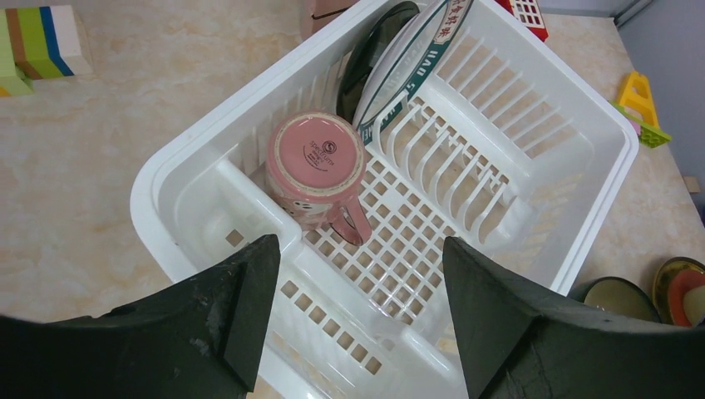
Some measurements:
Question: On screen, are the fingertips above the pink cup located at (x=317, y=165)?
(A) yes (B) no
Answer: (B)

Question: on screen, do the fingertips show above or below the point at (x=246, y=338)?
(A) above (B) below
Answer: (A)

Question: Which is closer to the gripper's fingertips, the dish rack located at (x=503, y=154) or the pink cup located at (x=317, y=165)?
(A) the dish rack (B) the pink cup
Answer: (B)

